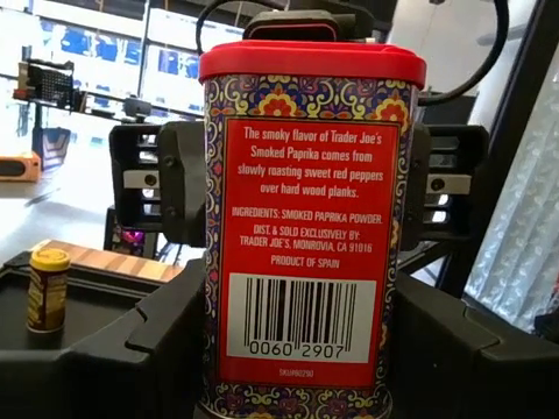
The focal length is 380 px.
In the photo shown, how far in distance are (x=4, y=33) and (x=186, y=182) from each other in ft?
15.017

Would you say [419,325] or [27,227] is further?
[27,227]

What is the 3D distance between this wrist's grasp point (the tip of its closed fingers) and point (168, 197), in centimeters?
9.4

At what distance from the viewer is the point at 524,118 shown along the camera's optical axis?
1.976ft

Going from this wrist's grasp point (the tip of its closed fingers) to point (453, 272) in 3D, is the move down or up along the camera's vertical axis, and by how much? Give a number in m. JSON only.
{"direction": "down", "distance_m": 0.084}

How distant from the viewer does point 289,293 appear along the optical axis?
7.7 centimetres

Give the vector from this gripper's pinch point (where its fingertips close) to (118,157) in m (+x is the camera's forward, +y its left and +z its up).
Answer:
(0.076, 0.084, 0.047)

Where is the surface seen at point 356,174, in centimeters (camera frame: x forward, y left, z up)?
(7.4, -1.5, 0.7)

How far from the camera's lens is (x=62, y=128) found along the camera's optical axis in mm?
3661

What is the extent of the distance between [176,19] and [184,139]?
414.1 cm

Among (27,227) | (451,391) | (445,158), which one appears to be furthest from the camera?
(27,227)

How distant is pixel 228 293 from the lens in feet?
0.252

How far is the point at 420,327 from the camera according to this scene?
0.244 ft

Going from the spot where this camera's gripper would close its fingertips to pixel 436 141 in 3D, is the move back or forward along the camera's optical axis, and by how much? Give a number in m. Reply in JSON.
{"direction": "forward", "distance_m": 0.083}

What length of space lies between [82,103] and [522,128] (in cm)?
398.3

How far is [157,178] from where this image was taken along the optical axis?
188 millimetres

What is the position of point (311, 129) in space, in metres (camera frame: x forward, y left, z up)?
(0.073, -0.006, 0.015)

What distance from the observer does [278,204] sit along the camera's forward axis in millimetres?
75

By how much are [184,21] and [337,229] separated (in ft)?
13.918

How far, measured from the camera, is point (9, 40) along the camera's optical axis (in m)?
3.498

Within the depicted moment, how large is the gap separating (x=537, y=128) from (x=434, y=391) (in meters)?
3.549

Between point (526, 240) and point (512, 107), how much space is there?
2782 mm

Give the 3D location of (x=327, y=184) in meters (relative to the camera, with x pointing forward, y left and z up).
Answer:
(0.074, -0.009, 0.005)

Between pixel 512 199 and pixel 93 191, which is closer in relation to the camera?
pixel 512 199

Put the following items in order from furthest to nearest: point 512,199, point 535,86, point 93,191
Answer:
point 93,191
point 512,199
point 535,86

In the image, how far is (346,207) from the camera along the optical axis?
0.075 meters

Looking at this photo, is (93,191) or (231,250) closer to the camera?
(231,250)
